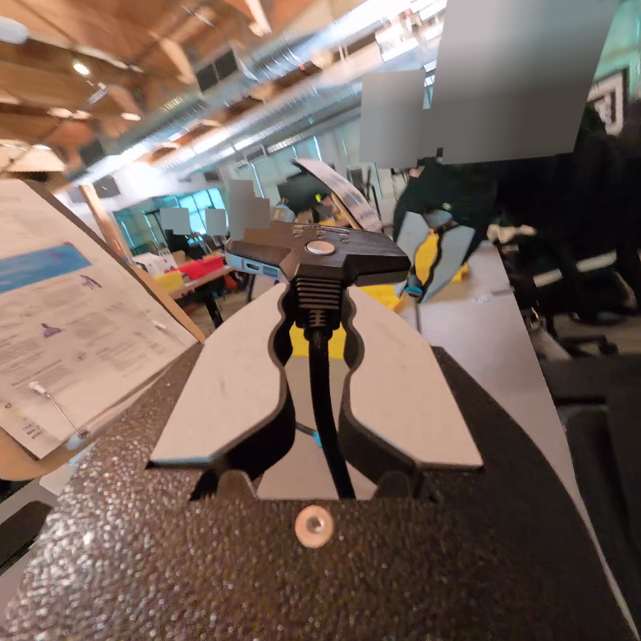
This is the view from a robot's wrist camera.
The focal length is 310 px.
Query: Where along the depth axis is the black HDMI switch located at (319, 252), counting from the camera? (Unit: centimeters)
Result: Approx. 15.6 centimeters.
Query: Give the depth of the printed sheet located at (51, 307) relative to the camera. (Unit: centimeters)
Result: Approx. 45.1 centimeters.
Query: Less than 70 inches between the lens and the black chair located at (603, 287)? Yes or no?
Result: Yes.
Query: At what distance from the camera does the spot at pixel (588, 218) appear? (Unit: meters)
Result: Approx. 0.370 meters.
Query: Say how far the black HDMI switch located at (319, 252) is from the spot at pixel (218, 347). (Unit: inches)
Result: Approx. 3.3 inches.
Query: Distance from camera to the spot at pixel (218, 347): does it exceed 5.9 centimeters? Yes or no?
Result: Yes.
